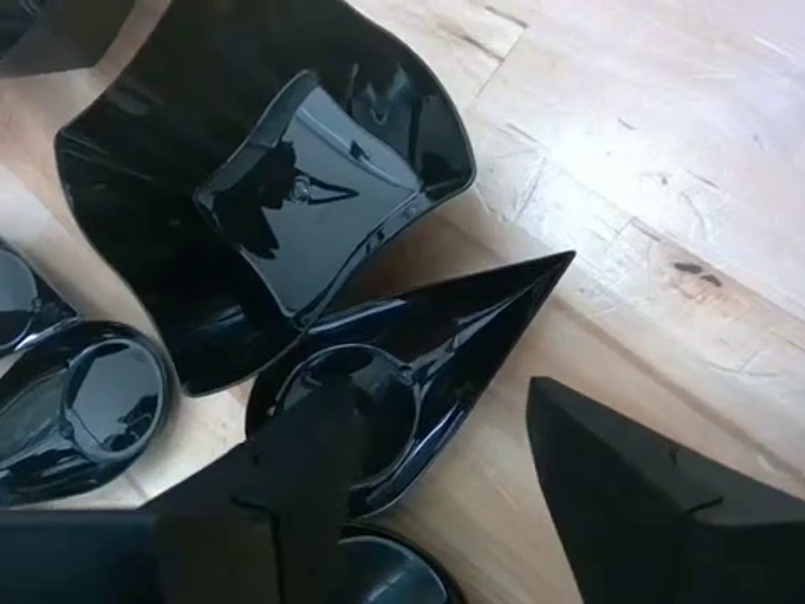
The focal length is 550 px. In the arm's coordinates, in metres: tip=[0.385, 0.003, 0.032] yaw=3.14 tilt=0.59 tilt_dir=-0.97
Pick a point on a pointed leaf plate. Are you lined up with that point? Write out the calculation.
Pointed leaf plate: pixel (406, 378)
Going straight down, the gripper lands at: (468, 390)
Offset right in the image ≈ -0.015 m
Offset up in the image ≈ 0.003 m
Image right, in the arm's axes = (cos(yaw), sin(yaw)) = (cos(3.14), sin(3.14)) = (-1.000, 0.002)
Image up, in the arm's axes = (-sin(yaw), cos(yaw)) = (-0.002, -1.000)
Move = offset right × image right + offset up × image up = -0.015 × (-1.000, 0.002) + 0.003 × (-0.002, -1.000) = (0.015, -0.003) m
New position = tip + move = (0.385, 0.003) + (0.015, -0.003) = (0.400, 0.000) m
Length of the move = √(0.015² + (-0.003)²) = 0.015 m
Lined up (within 0.02 m)? 0.015 < 0.02, so yes
